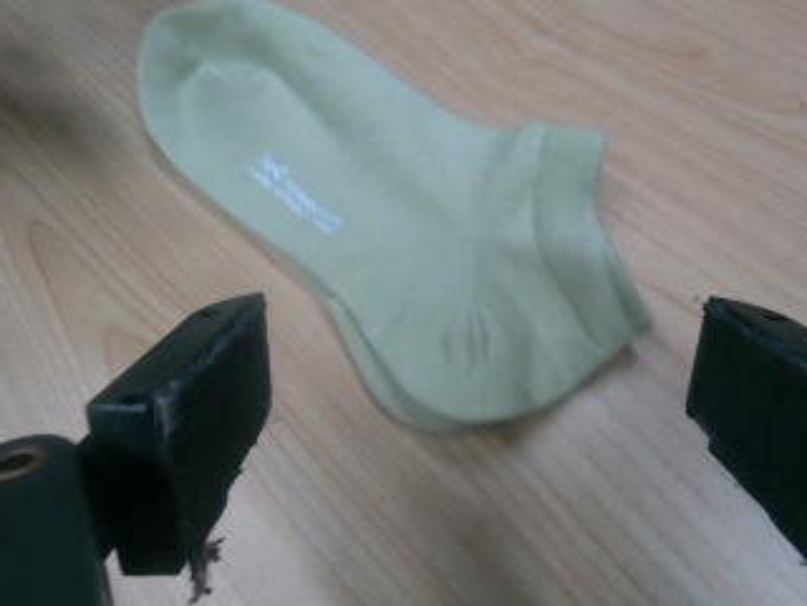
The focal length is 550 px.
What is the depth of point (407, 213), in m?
0.174
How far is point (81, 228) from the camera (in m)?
0.186
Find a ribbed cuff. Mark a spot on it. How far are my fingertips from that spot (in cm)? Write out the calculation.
Where the fingertips would meet: at (468, 334), depth ≈ 11.2 cm
Ribbed cuff: at (578, 228), depth ≈ 15.4 cm
Ahead = object depth − fingertip depth = 15.4 − 11.2 = 4.2 cm
Right of the fingertips ≈ 3.4 cm
Down from the fingertips ≈ -2.7 cm
Total distance = √(ahead² + right² + down²) = √(4.2² + 3.4² + (-2.7)²) = 6.0 cm
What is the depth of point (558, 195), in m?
0.159
